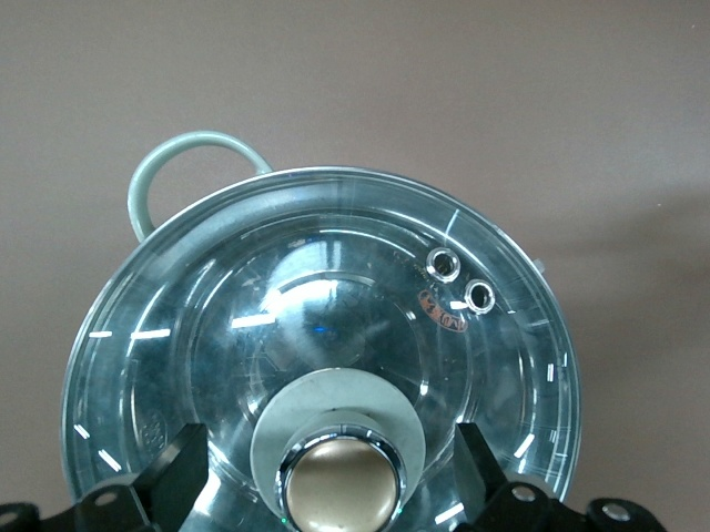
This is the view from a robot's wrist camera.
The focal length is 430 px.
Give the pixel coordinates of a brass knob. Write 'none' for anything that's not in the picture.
(338, 489)

